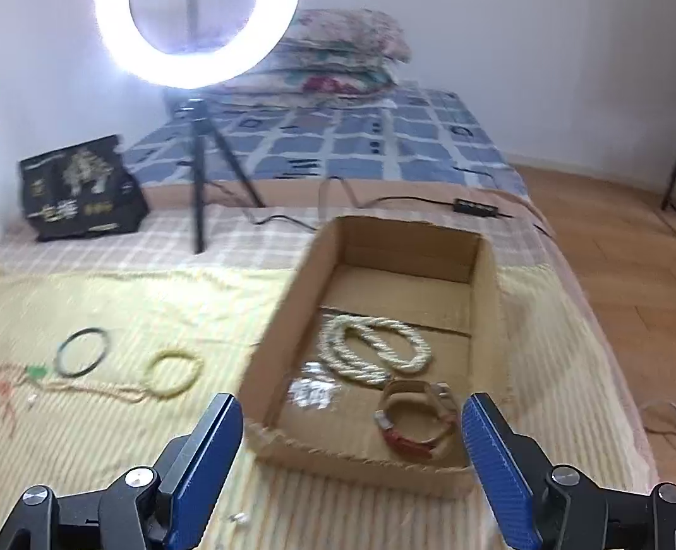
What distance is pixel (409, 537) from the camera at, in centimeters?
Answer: 21.3
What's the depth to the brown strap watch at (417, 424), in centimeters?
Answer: 27.6
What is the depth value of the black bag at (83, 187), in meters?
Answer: 0.504
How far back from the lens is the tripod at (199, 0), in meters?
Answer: 0.349
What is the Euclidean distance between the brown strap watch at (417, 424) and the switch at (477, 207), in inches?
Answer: 15.0
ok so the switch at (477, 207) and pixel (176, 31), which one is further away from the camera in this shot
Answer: switch at (477, 207)
